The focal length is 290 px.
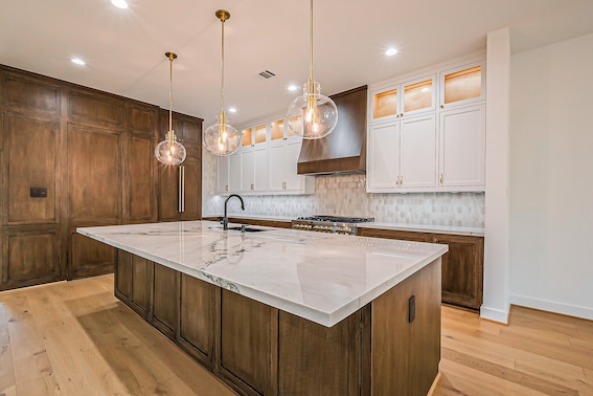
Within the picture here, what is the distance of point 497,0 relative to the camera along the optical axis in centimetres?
241

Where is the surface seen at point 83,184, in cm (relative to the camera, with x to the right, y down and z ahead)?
(-314, -19, 412)

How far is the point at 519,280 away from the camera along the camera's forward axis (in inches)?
129

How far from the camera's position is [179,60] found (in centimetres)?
334

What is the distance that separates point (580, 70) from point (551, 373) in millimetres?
2893

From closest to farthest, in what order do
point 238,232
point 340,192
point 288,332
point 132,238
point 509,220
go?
point 288,332 → point 132,238 → point 238,232 → point 509,220 → point 340,192

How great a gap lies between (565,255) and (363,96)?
293 centimetres

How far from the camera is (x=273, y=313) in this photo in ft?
4.52

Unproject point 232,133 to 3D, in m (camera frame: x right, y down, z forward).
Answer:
(-0.62, -0.62, 2.76)

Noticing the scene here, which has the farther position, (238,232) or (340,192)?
(340,192)

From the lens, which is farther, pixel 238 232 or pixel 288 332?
pixel 238 232

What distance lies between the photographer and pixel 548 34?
2932 mm

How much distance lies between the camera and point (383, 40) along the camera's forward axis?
2.98m

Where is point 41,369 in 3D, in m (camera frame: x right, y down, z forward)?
(-1.77, 1.18, 1.91)

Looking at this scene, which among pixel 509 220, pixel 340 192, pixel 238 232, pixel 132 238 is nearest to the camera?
pixel 132 238

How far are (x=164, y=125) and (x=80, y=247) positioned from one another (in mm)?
2421

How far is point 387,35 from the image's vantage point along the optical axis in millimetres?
2884

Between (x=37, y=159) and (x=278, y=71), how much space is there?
3410 millimetres

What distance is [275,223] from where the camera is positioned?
4965 millimetres

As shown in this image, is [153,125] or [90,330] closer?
[90,330]

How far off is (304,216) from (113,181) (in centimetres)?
320

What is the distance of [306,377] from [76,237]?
426cm

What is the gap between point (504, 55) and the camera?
113 inches
